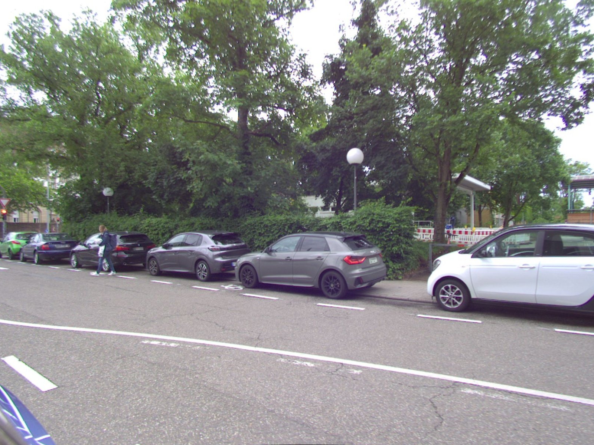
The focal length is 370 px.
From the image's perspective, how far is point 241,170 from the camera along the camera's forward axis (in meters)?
14.0

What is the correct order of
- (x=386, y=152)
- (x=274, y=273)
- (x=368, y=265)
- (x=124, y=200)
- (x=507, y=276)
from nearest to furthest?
(x=507, y=276) → (x=368, y=265) → (x=274, y=273) → (x=386, y=152) → (x=124, y=200)

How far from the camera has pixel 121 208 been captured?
27149mm

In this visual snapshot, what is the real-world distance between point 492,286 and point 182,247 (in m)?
8.57

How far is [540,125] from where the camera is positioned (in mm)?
12007

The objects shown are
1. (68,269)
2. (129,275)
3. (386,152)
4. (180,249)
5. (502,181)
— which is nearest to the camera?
(180,249)

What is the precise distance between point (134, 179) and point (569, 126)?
2426cm

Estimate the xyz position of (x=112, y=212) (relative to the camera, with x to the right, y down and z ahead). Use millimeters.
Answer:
(-12075, -616, 24605)

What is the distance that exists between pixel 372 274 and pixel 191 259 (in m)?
5.78

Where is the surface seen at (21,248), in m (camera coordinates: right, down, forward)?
(-13.48, 1.24, 18.47)

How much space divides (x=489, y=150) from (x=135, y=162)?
1932 cm

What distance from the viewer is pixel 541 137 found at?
13197 mm

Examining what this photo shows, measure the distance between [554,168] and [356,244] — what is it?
3900cm

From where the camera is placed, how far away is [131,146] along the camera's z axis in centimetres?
2553

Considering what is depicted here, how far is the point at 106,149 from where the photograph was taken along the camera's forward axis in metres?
23.4

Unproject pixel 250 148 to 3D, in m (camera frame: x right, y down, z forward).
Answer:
(-2.15, -3.27, 17.03)

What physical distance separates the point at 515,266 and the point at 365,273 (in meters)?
2.83

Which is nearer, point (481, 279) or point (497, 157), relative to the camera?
point (481, 279)

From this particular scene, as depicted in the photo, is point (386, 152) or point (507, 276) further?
point (386, 152)

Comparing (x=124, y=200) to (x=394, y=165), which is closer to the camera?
(x=394, y=165)

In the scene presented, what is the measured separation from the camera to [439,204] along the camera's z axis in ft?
44.9

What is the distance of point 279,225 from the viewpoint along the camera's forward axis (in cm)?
1288

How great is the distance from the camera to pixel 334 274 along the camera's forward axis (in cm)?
791
